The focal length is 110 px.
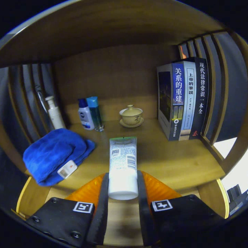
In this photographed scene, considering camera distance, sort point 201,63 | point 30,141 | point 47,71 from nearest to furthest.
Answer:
point 201,63 → point 30,141 → point 47,71

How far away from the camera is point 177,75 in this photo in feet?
0.738

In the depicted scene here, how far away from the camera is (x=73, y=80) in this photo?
16.67 inches

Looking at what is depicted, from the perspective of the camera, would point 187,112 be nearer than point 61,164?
No

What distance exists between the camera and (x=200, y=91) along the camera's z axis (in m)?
0.232

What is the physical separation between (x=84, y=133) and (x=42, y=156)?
0.734ft

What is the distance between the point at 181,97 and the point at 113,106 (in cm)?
29.9

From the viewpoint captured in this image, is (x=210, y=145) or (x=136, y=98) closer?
(x=210, y=145)

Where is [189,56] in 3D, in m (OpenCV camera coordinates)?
(0.230, -0.279, 0.274)

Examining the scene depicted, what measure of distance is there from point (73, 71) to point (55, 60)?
0.408 ft

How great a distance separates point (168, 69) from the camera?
0.246 m

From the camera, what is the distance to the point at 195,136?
303 mm

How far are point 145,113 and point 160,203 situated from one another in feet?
1.480

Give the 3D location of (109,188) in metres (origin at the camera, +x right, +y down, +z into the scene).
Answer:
(-0.015, 0.079, 0.102)

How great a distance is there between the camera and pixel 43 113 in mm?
351

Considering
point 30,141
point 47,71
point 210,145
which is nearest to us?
point 210,145

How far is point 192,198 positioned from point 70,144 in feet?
0.840

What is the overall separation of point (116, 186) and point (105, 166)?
0.166 metres

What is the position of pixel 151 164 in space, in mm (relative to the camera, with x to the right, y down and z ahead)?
(66, 110, 245)

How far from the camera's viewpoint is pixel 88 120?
0.415m

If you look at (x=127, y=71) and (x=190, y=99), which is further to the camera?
(x=127, y=71)

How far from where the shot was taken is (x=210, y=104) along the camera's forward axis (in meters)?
0.233

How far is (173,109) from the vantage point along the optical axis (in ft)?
0.894
